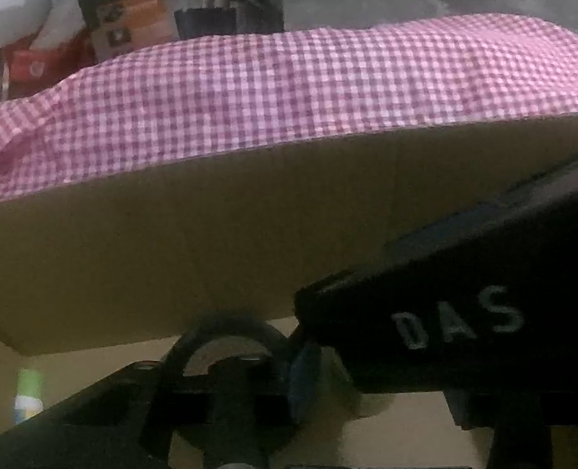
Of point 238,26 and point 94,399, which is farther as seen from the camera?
point 238,26

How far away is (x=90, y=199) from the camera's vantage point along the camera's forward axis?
15.8cm

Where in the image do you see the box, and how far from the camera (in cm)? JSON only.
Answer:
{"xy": [121, 250], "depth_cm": 18.1}

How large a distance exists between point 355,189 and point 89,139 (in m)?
0.220

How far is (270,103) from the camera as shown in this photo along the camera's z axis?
1.038 ft

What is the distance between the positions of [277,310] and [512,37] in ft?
1.059

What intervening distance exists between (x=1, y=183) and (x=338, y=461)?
0.288 m

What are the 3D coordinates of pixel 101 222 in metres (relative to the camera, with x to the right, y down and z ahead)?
(-0.069, -0.004, 0.168)

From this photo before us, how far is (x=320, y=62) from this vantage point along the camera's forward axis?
0.325m

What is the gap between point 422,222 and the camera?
0.194m

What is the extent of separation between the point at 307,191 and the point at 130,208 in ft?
0.210

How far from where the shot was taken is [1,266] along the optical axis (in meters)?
0.175

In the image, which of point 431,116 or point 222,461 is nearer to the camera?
point 222,461

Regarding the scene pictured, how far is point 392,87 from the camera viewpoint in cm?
31.8

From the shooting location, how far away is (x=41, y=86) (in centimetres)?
106.7

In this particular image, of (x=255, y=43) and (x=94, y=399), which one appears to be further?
(x=255, y=43)

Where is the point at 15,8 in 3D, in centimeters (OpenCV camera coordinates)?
(-83.2, -63.2, 112.5)

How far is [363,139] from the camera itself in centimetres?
15.7
